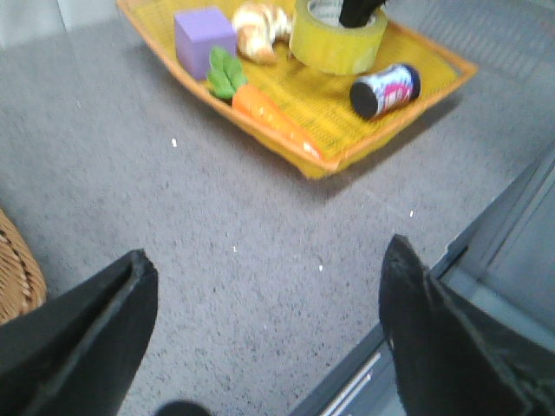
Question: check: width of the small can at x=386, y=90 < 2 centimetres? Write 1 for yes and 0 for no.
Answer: 0

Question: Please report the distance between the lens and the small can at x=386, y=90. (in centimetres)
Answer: 49.9 centimetres.

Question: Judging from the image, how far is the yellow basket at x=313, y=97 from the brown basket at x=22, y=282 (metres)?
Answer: Approximately 0.394 metres.

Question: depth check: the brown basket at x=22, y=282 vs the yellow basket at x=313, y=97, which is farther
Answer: The yellow basket sits farther back.

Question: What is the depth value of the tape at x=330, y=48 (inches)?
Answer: That's 19.3 inches.

